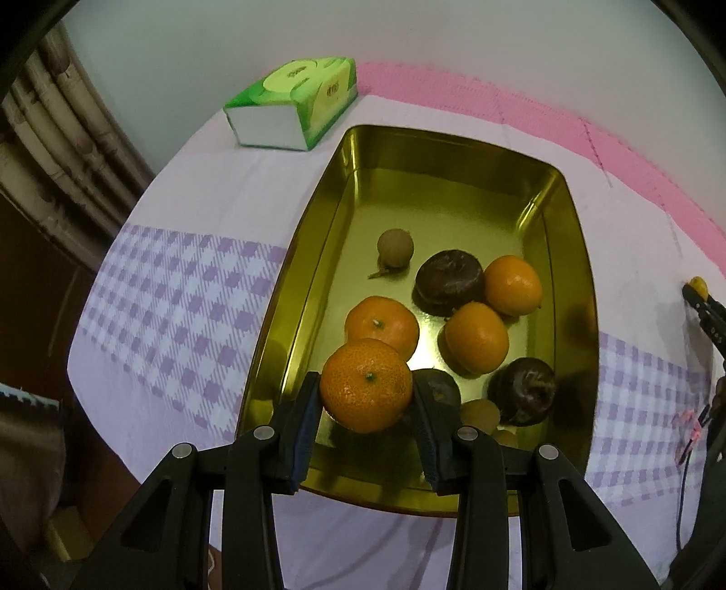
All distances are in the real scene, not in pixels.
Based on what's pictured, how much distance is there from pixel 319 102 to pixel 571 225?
24.3 centimetres

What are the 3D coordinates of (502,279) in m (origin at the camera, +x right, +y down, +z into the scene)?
(0.081, -0.016, 0.150)

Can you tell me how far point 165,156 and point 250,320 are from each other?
888mm

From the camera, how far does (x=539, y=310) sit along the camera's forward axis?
0.171 metres

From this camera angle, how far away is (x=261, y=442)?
70 millimetres

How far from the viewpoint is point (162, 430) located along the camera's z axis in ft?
0.497

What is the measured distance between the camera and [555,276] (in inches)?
6.79

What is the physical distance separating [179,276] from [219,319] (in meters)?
0.066

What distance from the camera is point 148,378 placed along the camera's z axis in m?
0.166

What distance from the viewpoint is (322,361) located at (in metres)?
0.167

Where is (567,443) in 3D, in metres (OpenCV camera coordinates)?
(0.117, 0.078, 0.114)

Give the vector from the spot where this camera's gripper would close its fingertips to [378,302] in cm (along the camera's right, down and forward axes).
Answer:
(0.8, -3.7, 1.6)

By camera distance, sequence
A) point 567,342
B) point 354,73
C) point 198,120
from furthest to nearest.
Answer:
point 198,120 → point 354,73 → point 567,342

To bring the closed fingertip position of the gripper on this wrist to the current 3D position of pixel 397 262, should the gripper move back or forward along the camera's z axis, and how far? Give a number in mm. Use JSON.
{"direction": "forward", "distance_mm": 45}

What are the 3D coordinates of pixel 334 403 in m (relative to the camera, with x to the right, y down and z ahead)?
(-0.010, 0.034, 0.095)

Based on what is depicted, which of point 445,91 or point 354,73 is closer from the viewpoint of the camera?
point 354,73

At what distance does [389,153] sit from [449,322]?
144 millimetres

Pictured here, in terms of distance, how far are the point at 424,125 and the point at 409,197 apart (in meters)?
0.121

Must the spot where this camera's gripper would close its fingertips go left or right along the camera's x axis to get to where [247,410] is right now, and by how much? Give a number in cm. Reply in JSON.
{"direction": "left", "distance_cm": 5.3}

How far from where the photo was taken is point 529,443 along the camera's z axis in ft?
0.453

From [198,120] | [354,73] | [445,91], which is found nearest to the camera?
[354,73]

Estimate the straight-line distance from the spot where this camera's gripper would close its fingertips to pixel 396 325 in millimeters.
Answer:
32

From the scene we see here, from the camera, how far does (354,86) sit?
25.9cm

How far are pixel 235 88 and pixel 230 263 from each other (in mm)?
512

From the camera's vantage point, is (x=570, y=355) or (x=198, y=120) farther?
(x=198, y=120)

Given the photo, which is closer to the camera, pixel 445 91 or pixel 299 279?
pixel 299 279

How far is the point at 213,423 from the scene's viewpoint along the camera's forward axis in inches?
5.98
